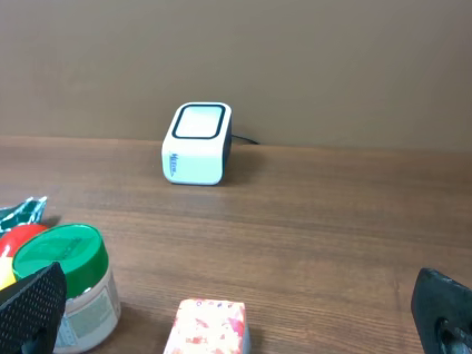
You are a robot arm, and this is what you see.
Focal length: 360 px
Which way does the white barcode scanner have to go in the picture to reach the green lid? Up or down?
down
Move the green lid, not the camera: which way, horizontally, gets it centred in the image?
right
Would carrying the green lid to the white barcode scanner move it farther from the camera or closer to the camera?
farther
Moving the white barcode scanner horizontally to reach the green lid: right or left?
left
